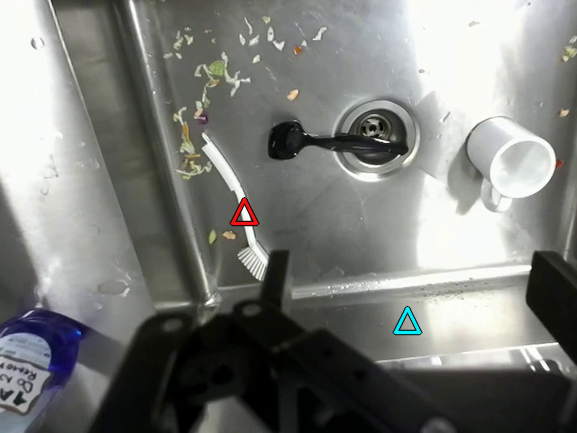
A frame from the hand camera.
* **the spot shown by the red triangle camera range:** 69.6 cm.
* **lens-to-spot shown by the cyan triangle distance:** 72.2 cm.
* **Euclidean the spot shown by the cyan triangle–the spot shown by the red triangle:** 32.4 cm.
